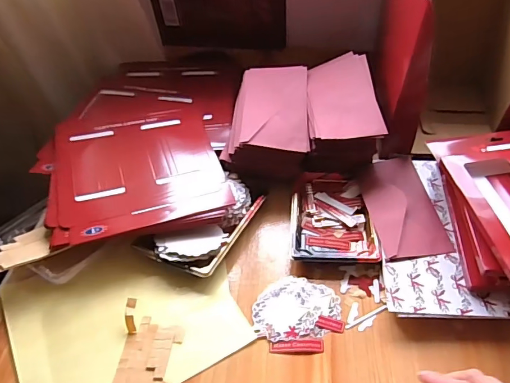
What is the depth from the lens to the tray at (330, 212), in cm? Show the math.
Edge pixels: (292, 239), (378, 240)
Physical size across the view ~ 11.8 cm
Size in pixels = sqrt((378 - 292)**2 + (240 - 239)**2) = 86 px
Focal length ~ 410 px
Depth = focal length * physical size / size in pixels = 410 * 11.8 / 86 = 56.3 cm
